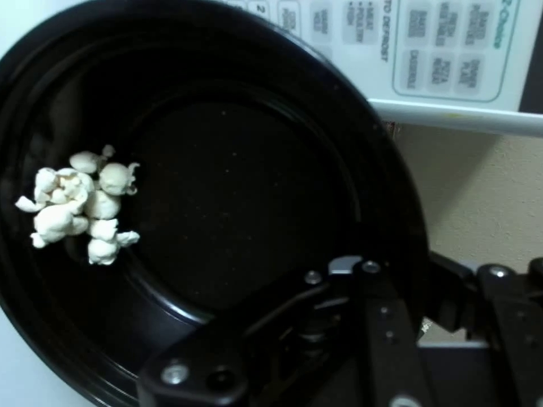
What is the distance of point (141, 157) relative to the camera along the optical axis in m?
0.197

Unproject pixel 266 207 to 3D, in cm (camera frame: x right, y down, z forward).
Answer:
(-0.2, 0.2, 18.9)

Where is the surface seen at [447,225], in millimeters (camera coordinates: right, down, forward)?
(302, 37, 695)

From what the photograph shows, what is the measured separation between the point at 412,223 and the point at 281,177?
0.225 ft

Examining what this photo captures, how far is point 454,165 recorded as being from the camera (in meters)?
0.643

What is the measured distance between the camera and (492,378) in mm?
85

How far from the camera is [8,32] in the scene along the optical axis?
0.747ft

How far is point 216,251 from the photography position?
204 millimetres

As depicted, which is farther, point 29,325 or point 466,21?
point 29,325

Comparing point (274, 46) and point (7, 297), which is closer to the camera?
point (274, 46)

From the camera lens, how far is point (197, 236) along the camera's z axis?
0.204 metres

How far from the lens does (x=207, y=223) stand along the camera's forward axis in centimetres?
20.0

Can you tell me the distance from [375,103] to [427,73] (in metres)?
0.027

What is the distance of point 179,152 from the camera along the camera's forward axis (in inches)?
7.53

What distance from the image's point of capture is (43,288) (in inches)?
7.73

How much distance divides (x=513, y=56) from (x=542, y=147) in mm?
513

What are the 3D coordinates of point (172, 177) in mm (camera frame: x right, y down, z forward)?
(-46, -12, 196)

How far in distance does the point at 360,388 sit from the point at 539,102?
5.63 inches

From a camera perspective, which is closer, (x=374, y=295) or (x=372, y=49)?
(x=374, y=295)

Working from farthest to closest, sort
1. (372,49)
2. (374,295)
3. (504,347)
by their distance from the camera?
1. (372,49)
2. (374,295)
3. (504,347)

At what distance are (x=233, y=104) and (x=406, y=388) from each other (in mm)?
133

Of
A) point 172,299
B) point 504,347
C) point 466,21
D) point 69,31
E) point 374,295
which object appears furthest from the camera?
point 172,299

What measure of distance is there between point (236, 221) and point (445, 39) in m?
0.120
